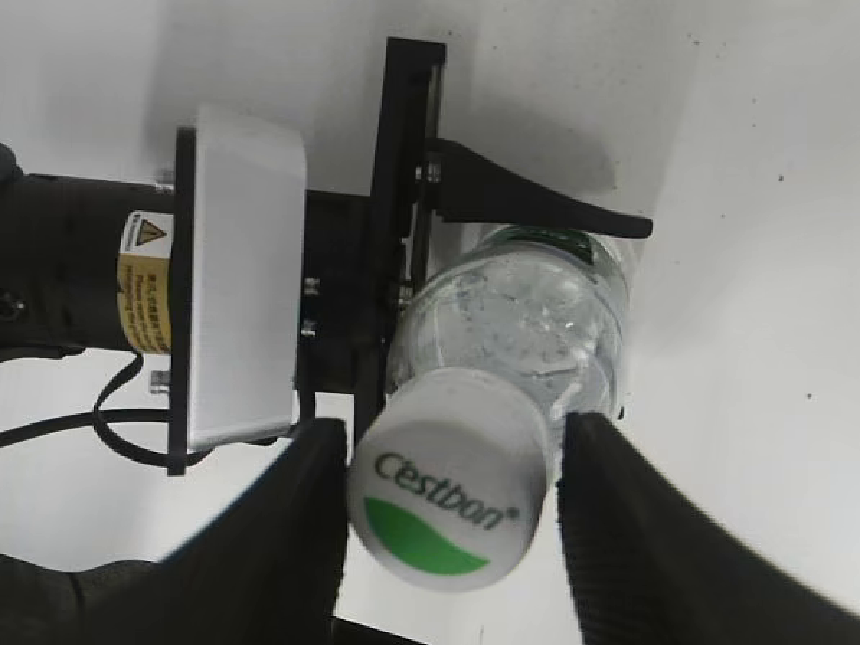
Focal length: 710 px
- fingertips to the bottle: 1.3 inches
- the white cap observed depth: 4.1 inches
